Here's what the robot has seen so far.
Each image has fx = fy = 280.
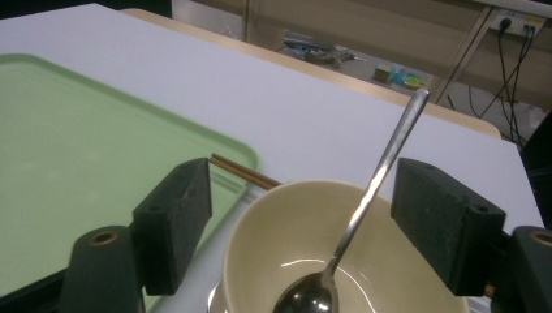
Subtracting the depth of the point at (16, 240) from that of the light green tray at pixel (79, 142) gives 3.2 inches.
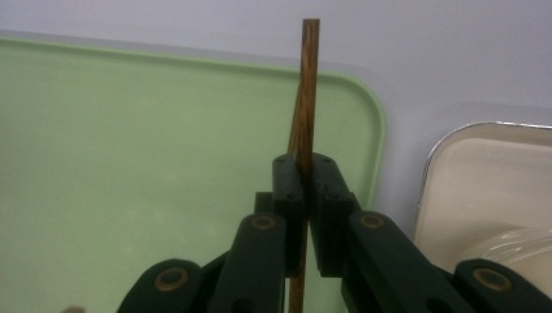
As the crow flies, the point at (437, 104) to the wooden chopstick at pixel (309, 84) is 4.6 inches.
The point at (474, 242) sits 6.3 inches from the camera.
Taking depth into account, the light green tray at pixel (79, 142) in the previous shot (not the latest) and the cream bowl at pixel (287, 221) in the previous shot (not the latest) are 8.6 inches apart.
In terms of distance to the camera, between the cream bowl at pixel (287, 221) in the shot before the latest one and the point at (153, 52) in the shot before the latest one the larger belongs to the point at (153, 52) in the shot before the latest one.
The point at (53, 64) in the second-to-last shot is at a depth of 14.2 inches.
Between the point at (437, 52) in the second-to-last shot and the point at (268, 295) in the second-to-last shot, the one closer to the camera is the point at (268, 295) in the second-to-last shot.
